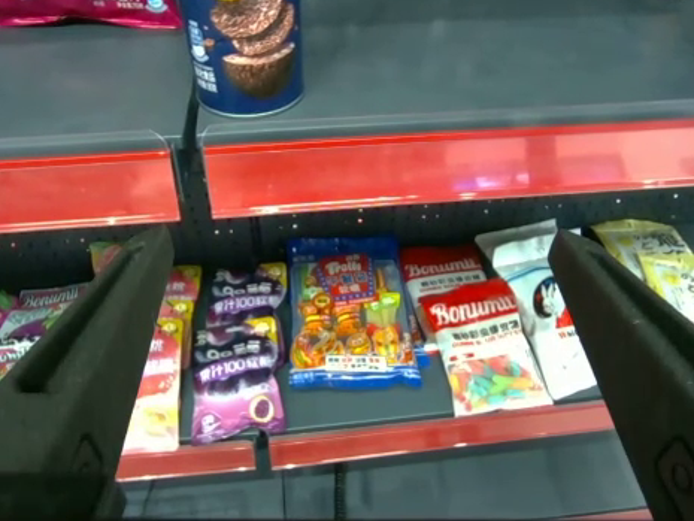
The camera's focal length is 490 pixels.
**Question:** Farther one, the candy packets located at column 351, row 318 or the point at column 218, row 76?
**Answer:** candy packets located at column 351, row 318

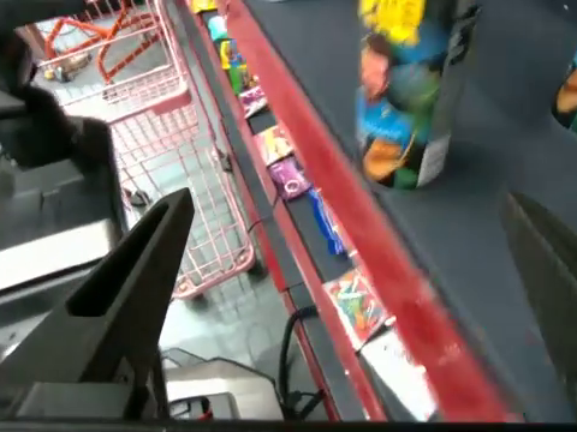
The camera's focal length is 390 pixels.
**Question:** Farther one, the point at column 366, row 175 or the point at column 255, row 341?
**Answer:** point at column 255, row 341

